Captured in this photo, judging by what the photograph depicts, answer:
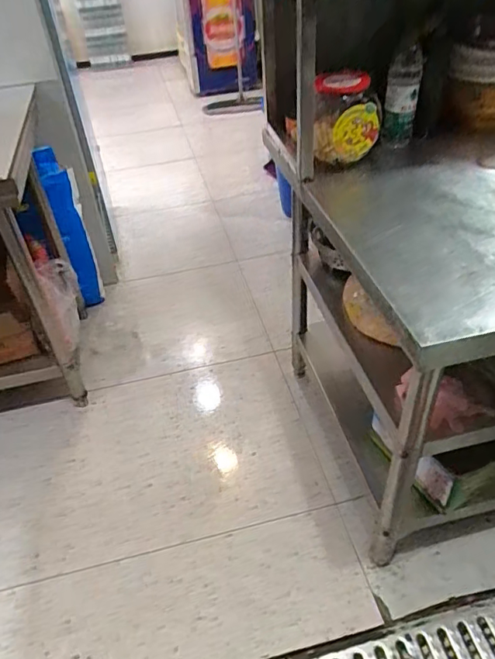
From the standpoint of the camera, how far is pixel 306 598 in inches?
41.67

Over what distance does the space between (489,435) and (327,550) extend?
18.64 inches

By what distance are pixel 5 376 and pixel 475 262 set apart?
127.9 centimetres

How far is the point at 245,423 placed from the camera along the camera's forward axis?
4.672 ft

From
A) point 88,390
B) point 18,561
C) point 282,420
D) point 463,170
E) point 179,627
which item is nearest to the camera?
point 463,170

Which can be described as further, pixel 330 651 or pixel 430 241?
pixel 330 651

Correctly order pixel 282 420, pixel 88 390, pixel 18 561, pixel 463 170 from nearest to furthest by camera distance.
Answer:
pixel 463 170 → pixel 18 561 → pixel 282 420 → pixel 88 390

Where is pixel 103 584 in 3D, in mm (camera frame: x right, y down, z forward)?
(-319, 567, 1117)

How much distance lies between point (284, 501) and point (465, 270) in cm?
76.6

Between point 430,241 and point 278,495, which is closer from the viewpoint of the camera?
point 430,241

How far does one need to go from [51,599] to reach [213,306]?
1.110 metres

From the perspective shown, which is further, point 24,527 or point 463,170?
point 24,527

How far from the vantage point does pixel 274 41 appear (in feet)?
3.496

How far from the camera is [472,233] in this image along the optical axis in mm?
773

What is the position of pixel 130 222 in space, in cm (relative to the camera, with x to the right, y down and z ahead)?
(-62.2, -57.2, 268.0)

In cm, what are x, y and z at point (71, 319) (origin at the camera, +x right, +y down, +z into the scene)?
(-50.4, -2.8, 144.2)

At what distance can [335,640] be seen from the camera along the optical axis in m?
1.001

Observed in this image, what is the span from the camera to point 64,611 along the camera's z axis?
42.52 inches

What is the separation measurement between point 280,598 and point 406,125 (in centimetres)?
100.1

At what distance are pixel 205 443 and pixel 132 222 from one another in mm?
1653

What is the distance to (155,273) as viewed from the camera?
7.036 ft

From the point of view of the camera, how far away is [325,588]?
106.7 cm

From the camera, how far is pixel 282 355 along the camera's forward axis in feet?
5.376
